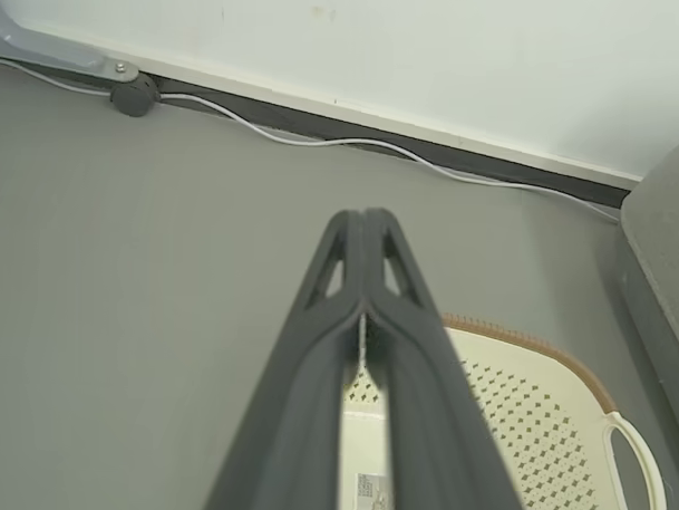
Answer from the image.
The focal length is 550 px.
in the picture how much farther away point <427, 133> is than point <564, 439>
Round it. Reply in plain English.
About 29 centimeters further away.
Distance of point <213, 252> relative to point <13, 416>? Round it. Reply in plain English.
25 centimeters or so.
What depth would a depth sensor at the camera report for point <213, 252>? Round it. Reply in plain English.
It's about 63 centimeters away.
